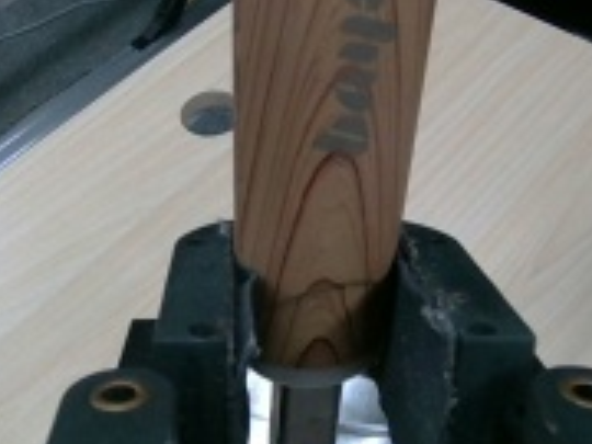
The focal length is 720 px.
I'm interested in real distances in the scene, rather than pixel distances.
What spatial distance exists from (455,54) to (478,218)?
161mm

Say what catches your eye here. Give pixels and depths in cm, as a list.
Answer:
- handle [330, 83]: 8.4 cm

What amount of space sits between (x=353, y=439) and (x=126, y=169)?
0.26 metres

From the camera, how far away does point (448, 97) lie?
558mm

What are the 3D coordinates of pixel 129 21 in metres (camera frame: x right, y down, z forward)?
(-0.386, -0.465, 1.640)

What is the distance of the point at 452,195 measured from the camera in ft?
1.66

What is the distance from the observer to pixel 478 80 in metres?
0.57

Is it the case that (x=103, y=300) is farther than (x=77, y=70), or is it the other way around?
(x=77, y=70)

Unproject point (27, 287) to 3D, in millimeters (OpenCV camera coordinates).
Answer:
(-179, 44, 466)

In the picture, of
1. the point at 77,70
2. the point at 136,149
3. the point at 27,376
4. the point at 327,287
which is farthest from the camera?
the point at 77,70

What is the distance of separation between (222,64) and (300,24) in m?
0.52

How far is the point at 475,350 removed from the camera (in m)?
0.07

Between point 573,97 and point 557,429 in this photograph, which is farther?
point 573,97

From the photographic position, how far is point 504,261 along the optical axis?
47.4 centimetres

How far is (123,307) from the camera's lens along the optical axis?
0.46 meters

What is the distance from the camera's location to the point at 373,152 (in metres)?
0.09

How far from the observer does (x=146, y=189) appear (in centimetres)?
51.3
